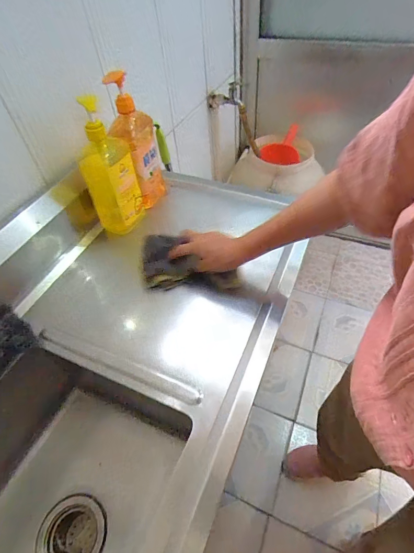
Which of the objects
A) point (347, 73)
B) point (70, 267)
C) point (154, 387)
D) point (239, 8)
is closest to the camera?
point (154, 387)

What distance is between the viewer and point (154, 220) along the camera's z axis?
0.775 m

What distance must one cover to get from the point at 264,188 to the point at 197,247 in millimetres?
794

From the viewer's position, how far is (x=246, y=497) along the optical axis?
1.064m

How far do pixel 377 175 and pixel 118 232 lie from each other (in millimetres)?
533

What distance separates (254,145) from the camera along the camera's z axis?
1.324 meters

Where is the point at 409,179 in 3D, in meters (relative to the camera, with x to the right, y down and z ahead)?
(0.179, -0.086, 0.278)

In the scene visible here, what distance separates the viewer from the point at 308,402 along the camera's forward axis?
1.205m

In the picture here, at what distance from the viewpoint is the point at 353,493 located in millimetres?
1044

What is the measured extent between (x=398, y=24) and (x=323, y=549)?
1.847m

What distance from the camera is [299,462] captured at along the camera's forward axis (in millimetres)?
1107

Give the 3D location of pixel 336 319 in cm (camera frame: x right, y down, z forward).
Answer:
(60.3, 20.0, 145.9)

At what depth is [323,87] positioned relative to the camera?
1.310 m

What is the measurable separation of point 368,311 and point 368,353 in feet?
3.996

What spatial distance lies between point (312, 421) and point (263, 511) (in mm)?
341

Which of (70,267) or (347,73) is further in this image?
(347,73)

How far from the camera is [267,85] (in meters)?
1.220

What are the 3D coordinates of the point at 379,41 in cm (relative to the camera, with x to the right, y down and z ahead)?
(66.8, -90.9, 121.5)

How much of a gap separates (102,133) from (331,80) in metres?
1.160

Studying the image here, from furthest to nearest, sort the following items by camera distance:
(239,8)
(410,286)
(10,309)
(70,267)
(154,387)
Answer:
(239,8) → (70,267) → (10,309) → (154,387) → (410,286)

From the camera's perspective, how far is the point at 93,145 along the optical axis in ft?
1.839

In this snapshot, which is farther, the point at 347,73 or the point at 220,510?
the point at 347,73

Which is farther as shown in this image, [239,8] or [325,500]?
[239,8]
